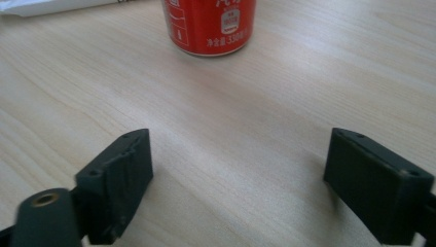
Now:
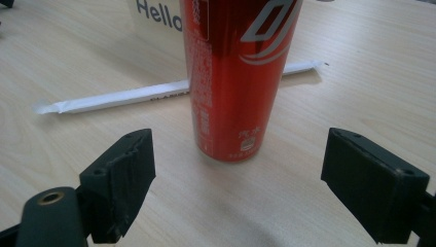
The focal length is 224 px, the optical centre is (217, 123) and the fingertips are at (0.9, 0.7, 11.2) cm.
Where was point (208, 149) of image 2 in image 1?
[182, 38]
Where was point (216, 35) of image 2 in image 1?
out of view
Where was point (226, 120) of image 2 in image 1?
out of view
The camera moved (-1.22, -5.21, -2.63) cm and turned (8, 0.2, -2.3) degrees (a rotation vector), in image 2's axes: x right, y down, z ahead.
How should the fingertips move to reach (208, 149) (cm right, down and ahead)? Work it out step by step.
In image 1: (182, 38)
Lens distortion: small
With the camera's turn undone = (182, 38) rotated by (-8, -0.2, 2.3) degrees = (185, 71)
Shift in y = 71 - 149 = -78 px
Pixels from centre = 71 - 123 = -52 px
Depth = (focal length × move down - pixels from centre × move ahead) / shift = (224 × (-5.21) - (-52) × (-2.63)) / (-78) = (-1167.04 - 136.76) / (-78) = -1303.8 / (-78) = 16.7 cm
Right of the camera = (x - centre x) × depth / focal length = (208 - 217) × 16.7 / 224 = -0.7 cm
Down from the camera = (y - centre y) × depth / focal length = (149 - 123) × 16.7 / 224 = 1.9 cm
Offset = (right, down, depth) - fingertips = (-0.7, 1.9, 16.7) - (0.9, 0.7, 11.2) = (-1.6, 1.2, 5.5) cm
If I closed now, would that point be between the fingertips? no
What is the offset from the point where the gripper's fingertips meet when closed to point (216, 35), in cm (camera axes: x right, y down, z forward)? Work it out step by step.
In image 1: out of view, so can't triangulate
Estimated depth ≈ 9.8 cm
Right of the camera = (x - centre x) × depth / focal length = (216 - 217) × 9.8 / 224 = 0.0 cm
Down from the camera = (y - centre y) × depth / focal length = (35 - 123) × 9.8 / 224 = -3.9 cm
Offset = (right, down, depth) - fingertips = (0.0, -3.9, 9.8) - (0.9, 0.7, 11.2) = (-0.9, -4.6, -1.4) cm
If I closed now, would that point be between the fingertips? no
